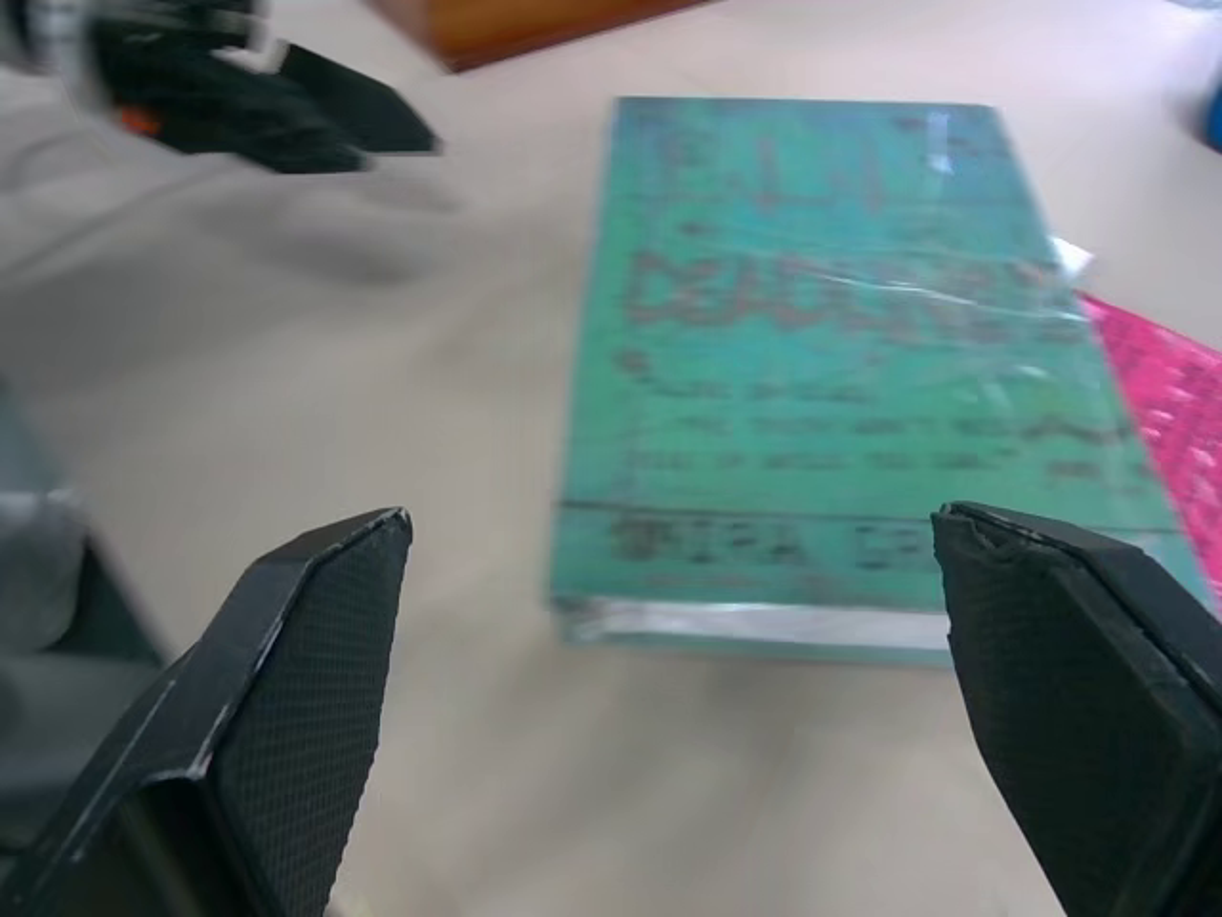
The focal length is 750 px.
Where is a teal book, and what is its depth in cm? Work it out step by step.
Position in the image: (837, 339)
Edges: (575, 374), (1115, 388)
Span in pixels = sqrt((1115 - 575)^2 + (388 - 374)^2) = 540 px
Physical span ≈ 15.9 cm
Distance from the camera = focal length * physical span / span in pixels = 750 * 15.9 / 540 = 22.1 cm
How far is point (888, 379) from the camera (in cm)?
21.5
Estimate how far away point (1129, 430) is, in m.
0.211
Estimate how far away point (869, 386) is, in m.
0.214
